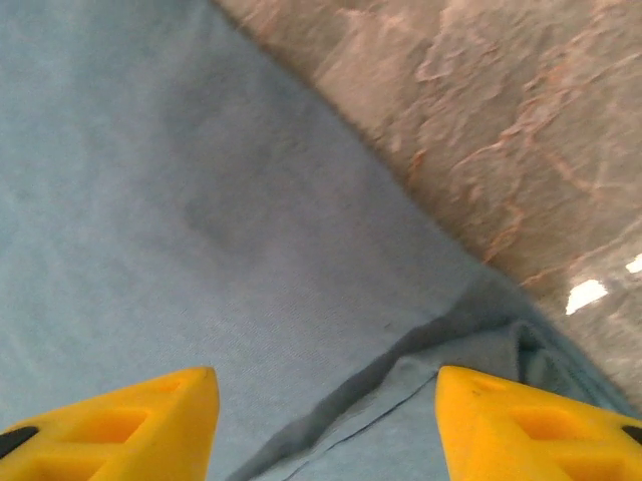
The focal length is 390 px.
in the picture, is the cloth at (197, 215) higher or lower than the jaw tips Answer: higher
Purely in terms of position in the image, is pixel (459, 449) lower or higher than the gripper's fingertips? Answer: lower
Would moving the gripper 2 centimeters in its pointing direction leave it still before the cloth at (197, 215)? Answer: yep
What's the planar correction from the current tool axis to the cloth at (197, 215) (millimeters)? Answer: left: 37 millimeters, up: 29 millimeters
